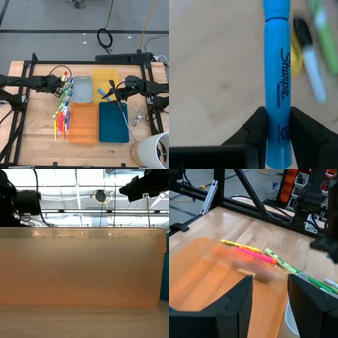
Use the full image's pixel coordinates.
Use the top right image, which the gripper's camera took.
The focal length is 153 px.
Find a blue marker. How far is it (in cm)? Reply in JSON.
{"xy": [277, 70], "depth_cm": 8.6}
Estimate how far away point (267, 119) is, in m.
0.093
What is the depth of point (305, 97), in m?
0.148
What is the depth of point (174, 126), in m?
0.172
